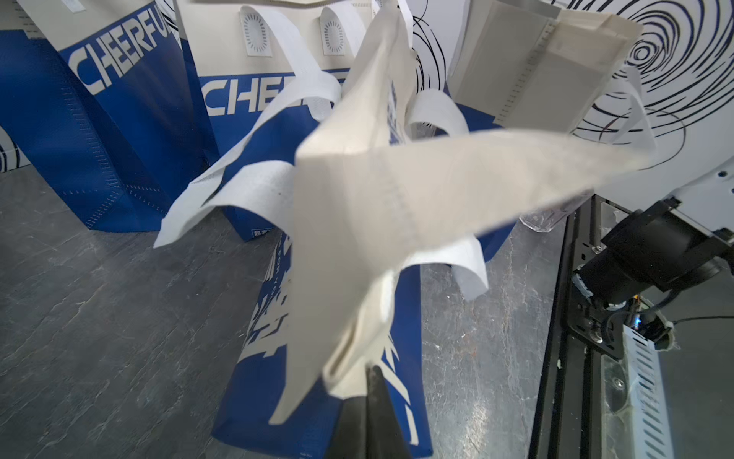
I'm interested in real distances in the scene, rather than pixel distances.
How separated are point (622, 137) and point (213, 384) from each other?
0.781 meters

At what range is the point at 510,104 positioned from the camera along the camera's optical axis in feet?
0.826

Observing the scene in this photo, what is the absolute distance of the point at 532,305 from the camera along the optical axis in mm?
364

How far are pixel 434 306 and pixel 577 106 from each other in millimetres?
240

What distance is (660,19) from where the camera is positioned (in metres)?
0.419

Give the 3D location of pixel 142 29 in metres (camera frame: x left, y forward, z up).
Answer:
(0.246, 0.282, 0.210)

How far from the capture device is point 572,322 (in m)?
0.345

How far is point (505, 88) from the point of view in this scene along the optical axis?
9.70 inches

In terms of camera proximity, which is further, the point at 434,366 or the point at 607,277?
the point at 607,277

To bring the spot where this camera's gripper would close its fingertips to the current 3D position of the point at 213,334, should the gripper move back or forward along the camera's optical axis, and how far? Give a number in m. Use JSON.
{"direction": "forward", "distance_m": 0.173}

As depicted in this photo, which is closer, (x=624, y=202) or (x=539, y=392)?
(x=539, y=392)

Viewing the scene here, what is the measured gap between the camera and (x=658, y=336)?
36.6cm

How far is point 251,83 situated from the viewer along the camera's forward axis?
0.799 ft

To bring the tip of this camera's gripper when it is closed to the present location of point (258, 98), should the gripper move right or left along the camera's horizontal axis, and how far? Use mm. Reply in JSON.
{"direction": "left", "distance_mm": 105}

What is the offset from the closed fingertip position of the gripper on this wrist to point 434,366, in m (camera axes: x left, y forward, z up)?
(-0.078, 0.192, -0.090)

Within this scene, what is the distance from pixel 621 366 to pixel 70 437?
0.571 m

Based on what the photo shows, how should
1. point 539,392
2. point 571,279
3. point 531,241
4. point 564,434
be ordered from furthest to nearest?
point 531,241, point 571,279, point 539,392, point 564,434

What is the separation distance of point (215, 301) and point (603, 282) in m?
0.507

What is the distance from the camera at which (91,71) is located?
0.211 metres

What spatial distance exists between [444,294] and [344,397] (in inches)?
11.94

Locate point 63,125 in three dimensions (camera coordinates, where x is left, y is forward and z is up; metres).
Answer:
(0.283, 0.240, 0.094)

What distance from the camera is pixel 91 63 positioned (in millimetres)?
212

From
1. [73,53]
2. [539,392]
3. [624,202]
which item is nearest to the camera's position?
[73,53]

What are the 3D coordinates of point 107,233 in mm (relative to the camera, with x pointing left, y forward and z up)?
(322, 320, -1)

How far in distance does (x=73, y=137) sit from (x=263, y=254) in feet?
0.686

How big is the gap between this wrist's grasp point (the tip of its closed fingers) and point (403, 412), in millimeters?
33

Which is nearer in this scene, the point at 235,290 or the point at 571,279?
the point at 235,290
